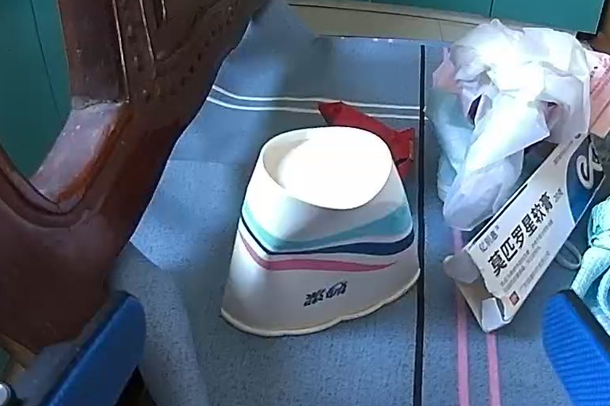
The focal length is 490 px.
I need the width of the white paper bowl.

approximately 2.8 inches

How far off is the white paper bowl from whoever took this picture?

approximately 7.2 inches

